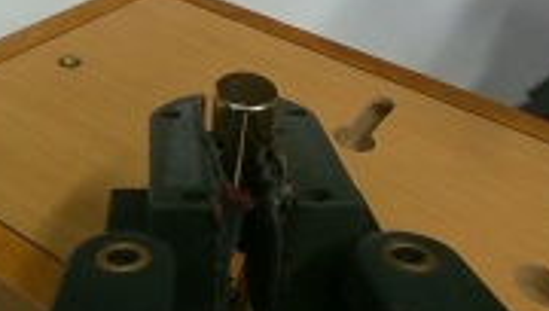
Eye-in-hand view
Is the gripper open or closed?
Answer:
Nearly closed, with a narrow gap
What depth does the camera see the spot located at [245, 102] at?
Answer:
9.7 cm.
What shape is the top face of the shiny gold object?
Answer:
Round
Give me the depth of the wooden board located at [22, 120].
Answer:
14.6 cm.
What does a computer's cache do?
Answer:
It keeps frequently used data close at hand so it can be accessed faster.
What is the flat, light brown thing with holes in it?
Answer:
A wooden board
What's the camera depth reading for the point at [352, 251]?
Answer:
7.8 cm.
